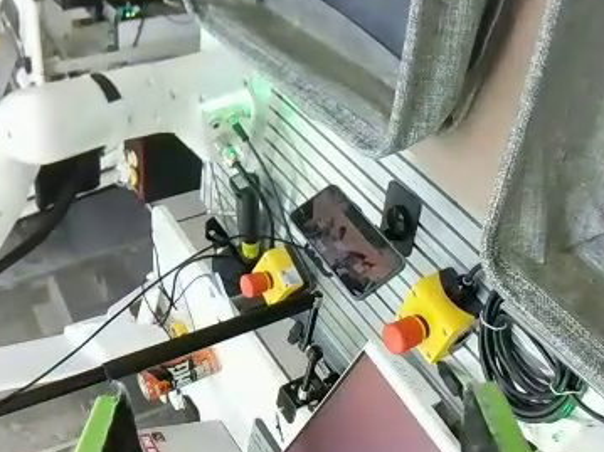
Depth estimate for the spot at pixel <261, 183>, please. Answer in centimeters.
100 cm.

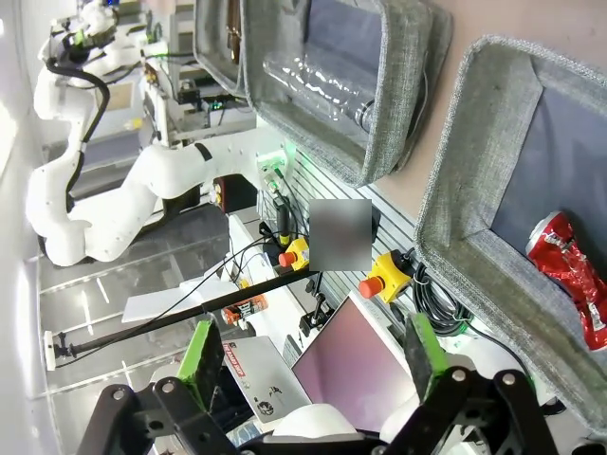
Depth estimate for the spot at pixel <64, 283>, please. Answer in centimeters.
297 cm.

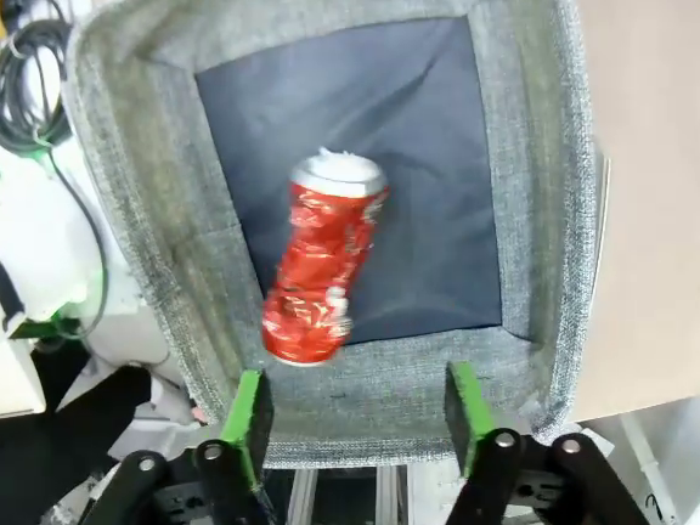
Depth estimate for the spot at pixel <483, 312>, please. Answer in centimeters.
29 cm.

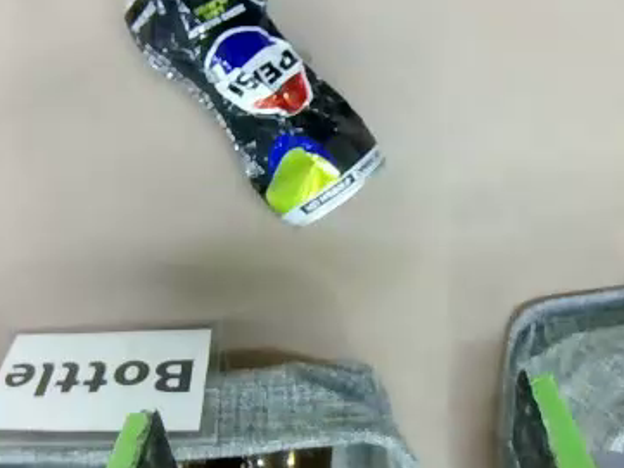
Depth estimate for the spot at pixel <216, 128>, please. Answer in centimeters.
31 cm.

